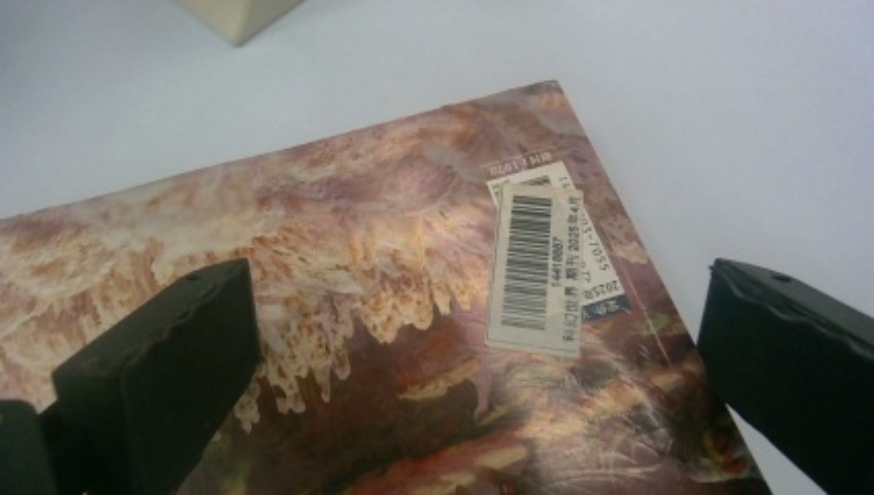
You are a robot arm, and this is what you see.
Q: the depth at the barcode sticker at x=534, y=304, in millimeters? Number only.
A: 90
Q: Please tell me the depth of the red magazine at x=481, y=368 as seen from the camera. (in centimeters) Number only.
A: 8.5
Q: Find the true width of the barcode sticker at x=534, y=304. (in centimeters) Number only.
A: 1.7
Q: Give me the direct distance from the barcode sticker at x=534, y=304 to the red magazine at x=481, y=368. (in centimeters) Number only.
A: 1.7
